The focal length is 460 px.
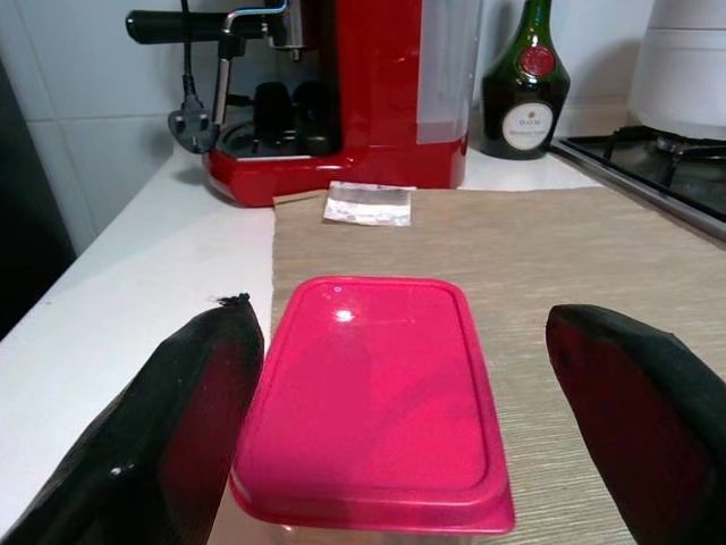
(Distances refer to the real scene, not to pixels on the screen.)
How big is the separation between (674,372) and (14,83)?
69.2 centimetres

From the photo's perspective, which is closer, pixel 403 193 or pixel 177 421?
pixel 177 421

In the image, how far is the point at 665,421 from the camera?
6.4 cm

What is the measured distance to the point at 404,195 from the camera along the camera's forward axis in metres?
0.412

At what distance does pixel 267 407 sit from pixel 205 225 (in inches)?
12.00

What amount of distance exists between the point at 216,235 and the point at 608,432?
0.344 metres

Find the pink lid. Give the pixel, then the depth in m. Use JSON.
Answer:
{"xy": [376, 399], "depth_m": 0.125}

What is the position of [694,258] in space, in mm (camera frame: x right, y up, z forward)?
(239, 13, 335)

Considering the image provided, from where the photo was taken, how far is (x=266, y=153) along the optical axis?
1.408 ft

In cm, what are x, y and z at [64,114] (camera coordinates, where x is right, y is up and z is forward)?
(-37.3, 19.8, 55.7)

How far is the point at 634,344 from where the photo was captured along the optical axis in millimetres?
73

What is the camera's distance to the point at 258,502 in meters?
0.099

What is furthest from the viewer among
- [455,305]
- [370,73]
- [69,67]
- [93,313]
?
[69,67]

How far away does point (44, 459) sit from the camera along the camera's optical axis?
189 mm

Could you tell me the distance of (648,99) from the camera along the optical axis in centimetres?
48.0

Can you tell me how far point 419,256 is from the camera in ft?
1.108

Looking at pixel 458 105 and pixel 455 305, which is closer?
pixel 455 305

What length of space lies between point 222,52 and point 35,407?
29.3 centimetres
